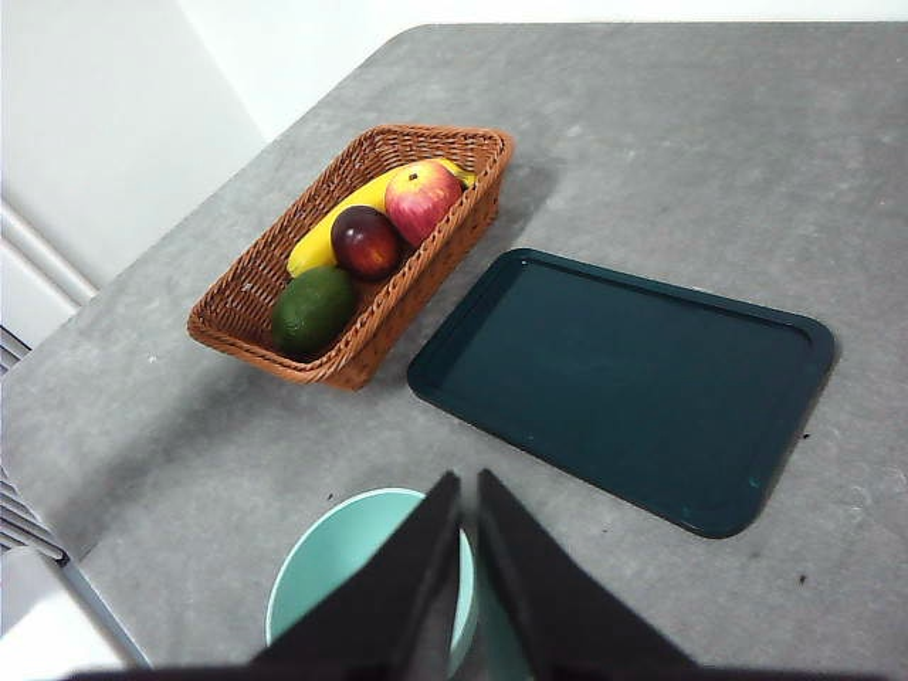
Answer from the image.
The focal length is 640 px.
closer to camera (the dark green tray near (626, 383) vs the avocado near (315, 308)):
dark green tray
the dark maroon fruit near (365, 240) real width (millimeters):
58
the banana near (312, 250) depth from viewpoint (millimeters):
578
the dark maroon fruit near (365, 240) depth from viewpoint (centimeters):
54.3
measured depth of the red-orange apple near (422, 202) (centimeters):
53.8
